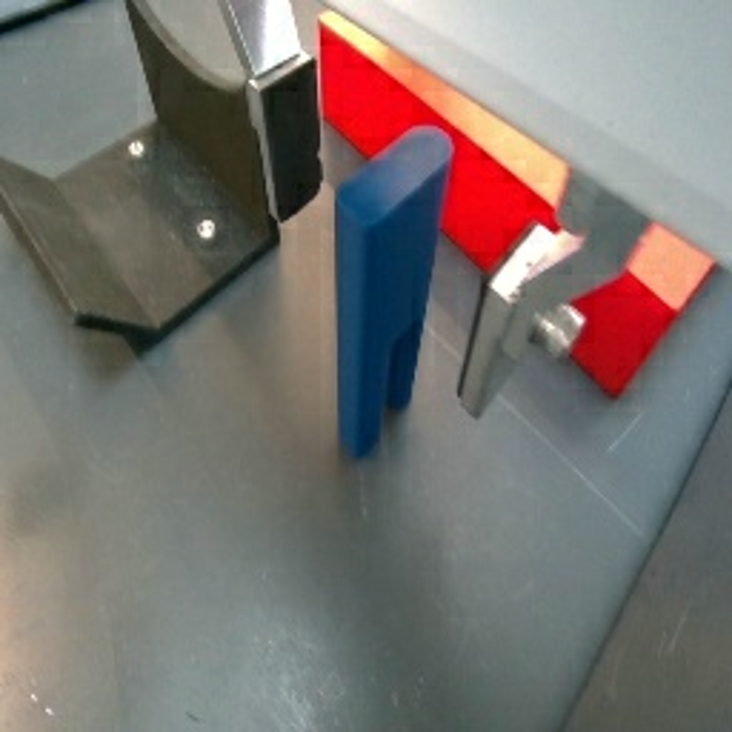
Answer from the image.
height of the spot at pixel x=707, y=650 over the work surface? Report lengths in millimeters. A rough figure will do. 29 millimetres
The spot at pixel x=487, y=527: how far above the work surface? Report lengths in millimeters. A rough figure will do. 0 millimetres
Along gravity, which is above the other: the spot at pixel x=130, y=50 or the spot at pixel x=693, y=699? The spot at pixel x=693, y=699
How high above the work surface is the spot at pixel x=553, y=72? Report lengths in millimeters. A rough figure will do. 143 millimetres
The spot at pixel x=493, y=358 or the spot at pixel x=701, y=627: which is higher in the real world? The spot at pixel x=493, y=358
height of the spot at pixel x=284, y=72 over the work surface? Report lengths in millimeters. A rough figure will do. 112 millimetres
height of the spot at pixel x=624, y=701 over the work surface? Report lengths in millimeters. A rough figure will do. 18 millimetres
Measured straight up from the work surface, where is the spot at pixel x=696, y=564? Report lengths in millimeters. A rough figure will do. 20 millimetres
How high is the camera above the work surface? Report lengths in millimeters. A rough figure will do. 178 millimetres
